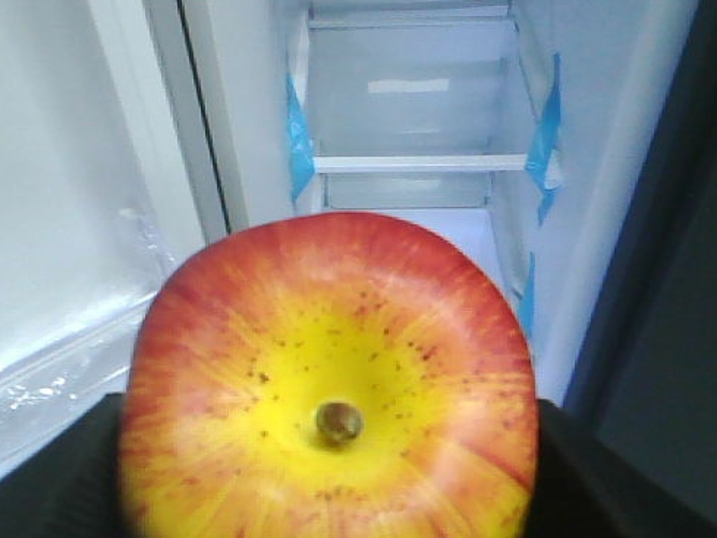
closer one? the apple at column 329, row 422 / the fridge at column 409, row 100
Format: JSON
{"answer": "apple"}
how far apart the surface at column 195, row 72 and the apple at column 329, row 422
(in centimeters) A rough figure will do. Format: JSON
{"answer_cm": 45}
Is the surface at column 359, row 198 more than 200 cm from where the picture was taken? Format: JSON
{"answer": false}
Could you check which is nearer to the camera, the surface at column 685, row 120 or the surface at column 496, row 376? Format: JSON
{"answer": "surface at column 496, row 376"}
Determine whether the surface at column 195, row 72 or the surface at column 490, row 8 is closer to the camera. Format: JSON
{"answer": "surface at column 195, row 72"}
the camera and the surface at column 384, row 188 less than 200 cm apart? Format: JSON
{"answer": true}
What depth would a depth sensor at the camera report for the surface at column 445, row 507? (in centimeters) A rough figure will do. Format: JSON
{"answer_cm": 9}
